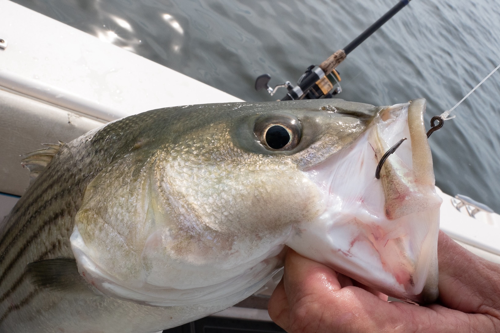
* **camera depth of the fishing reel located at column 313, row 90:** 57 centimetres
